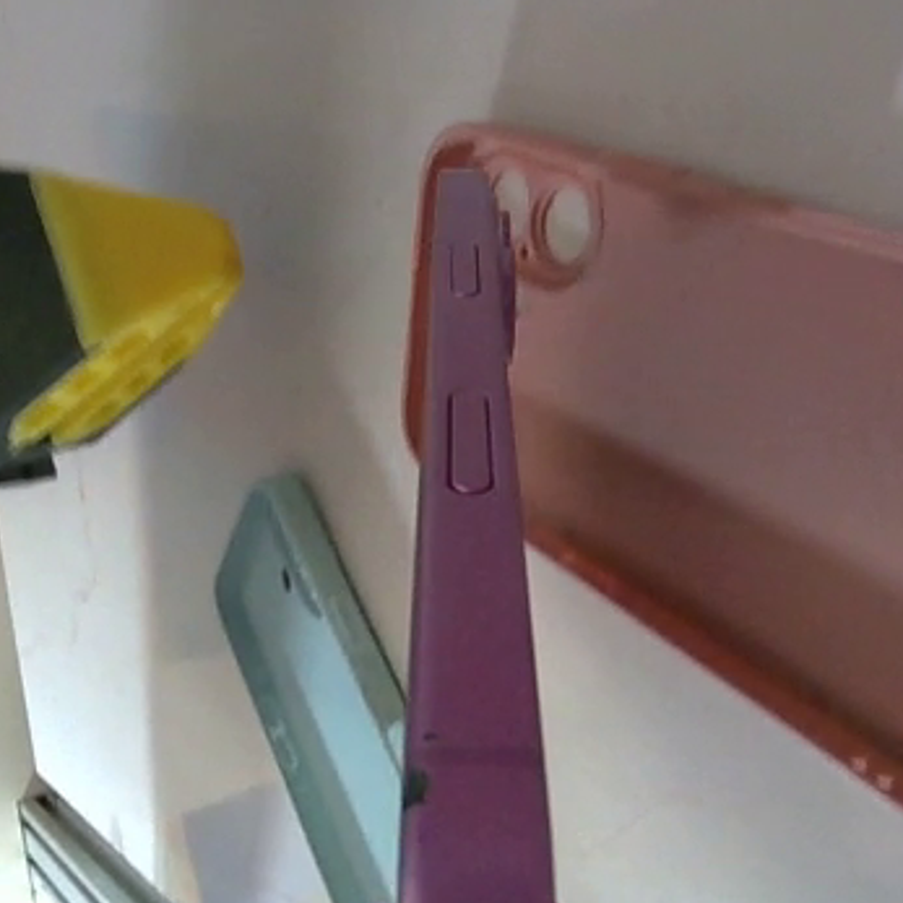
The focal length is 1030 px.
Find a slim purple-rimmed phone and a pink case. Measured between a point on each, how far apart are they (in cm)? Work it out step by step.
Slim purple-rimmed phone: at (480, 899), depth ≈ 5.8 cm
Pink case: at (896, 474), depth ≈ 14.8 cm
Gap across the image ≈ 7.2 cm
Depth gap = 14.8 - 5.8 = 9.0 cm
Total distance = √(gap across the image² + depth gap²) = √(7.2² + 9.0²) = 11.5 cm
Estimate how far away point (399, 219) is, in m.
0.238
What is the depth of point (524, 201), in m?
0.202
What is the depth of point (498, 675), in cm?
7.0
